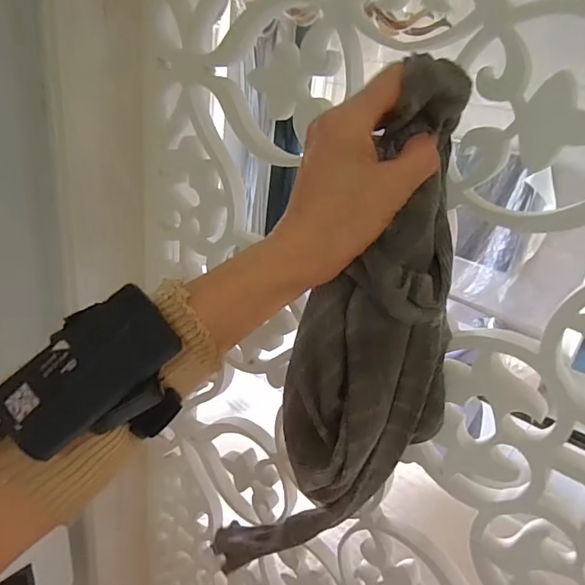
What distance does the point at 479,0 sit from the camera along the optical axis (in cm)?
29.4

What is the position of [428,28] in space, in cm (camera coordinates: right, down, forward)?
(8.6, -16.7, 32.1)

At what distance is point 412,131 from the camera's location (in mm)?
284

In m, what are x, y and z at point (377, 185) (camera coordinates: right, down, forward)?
(0.045, -0.057, 0.268)

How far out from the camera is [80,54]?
17.75 inches

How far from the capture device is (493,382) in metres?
0.345

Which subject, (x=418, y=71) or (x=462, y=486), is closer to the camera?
(x=418, y=71)

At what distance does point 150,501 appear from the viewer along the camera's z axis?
0.725m

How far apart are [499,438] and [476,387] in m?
0.039

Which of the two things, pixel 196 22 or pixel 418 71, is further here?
pixel 196 22

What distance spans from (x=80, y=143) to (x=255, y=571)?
50.5 cm

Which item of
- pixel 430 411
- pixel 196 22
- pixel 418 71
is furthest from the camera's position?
pixel 196 22

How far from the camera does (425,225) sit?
11.23 inches

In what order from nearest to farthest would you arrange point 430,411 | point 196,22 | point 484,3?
point 484,3 < point 430,411 < point 196,22

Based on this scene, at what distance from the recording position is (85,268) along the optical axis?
508 millimetres

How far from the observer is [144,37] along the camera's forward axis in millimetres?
481

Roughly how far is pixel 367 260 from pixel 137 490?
1.830 ft

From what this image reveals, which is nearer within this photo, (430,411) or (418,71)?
(418,71)

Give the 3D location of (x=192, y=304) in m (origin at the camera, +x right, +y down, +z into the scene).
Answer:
(-0.049, 0.006, 0.247)

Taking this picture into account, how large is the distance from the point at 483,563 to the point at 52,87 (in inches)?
21.12

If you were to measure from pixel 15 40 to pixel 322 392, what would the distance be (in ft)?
1.317

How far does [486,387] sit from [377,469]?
10.0 centimetres

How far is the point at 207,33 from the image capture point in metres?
0.434
